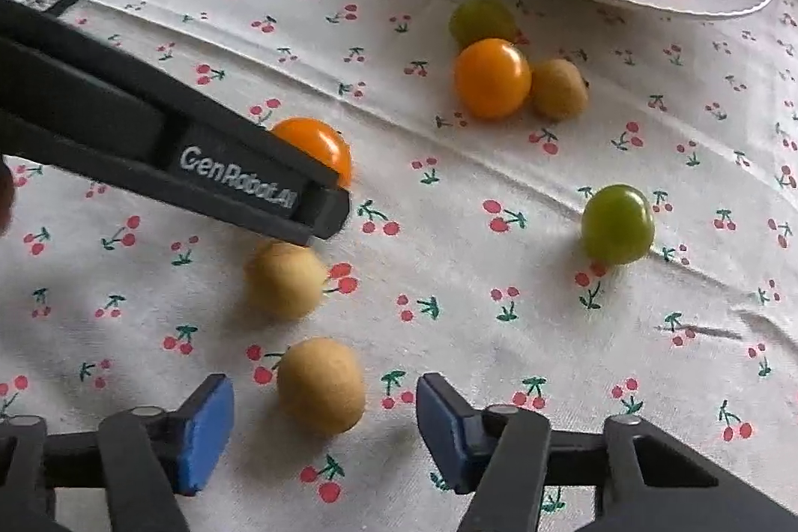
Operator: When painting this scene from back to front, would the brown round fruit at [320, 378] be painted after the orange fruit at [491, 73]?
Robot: Yes.
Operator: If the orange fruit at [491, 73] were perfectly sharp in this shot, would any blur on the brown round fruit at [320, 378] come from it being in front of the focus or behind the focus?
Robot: In front of the focus.
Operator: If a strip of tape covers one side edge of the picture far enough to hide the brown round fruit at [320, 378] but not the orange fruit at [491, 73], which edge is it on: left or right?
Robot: Left.
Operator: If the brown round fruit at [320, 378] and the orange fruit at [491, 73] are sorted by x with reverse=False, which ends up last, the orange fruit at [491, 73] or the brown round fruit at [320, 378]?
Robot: The orange fruit.
